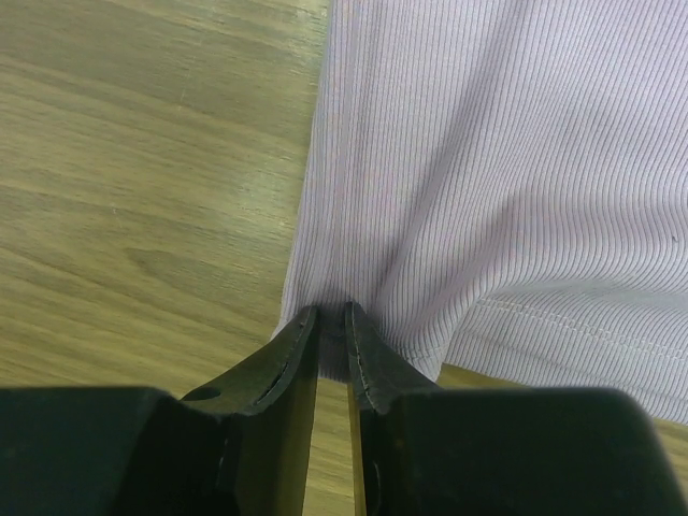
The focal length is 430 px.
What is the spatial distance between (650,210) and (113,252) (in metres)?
0.180

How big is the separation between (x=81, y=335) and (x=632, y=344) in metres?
0.207

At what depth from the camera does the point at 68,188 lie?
0.149 meters

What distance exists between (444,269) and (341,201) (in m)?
0.040

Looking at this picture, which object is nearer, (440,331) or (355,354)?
(355,354)

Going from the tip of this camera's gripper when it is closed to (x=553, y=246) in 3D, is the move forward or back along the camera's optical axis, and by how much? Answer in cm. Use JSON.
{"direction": "back", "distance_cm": 2.0}

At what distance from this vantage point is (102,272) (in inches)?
6.31

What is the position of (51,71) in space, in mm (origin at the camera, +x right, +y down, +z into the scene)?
(-95, -61, 135)

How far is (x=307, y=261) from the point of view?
0.477 feet

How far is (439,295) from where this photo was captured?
143 mm

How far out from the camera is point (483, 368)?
0.152m

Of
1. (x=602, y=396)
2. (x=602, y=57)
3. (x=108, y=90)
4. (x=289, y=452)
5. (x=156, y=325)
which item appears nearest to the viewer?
(x=602, y=396)

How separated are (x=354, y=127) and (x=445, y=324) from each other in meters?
0.070

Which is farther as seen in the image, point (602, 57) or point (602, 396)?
point (602, 57)

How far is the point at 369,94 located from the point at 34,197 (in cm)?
12.6

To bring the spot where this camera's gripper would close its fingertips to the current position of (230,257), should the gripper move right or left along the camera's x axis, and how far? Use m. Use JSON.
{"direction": "left", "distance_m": 0.036}

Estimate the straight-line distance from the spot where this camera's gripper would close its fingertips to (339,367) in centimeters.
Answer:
2.1

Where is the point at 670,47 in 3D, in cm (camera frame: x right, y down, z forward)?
(8.5, -5.6, 11.0)

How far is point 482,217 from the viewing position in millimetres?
134

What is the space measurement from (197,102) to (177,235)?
46 mm

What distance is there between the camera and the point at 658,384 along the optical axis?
0.143 metres

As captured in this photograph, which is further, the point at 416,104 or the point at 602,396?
the point at 416,104

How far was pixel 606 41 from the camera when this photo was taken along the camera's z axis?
11.1 centimetres

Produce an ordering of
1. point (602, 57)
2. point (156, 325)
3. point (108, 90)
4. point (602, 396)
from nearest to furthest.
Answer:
1. point (602, 396)
2. point (602, 57)
3. point (108, 90)
4. point (156, 325)

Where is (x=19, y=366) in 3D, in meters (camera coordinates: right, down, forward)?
(-0.143, 0.046, 0.184)

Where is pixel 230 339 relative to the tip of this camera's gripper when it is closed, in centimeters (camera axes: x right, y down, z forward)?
(-3.9, 1.1, 1.4)

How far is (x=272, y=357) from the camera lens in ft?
0.317
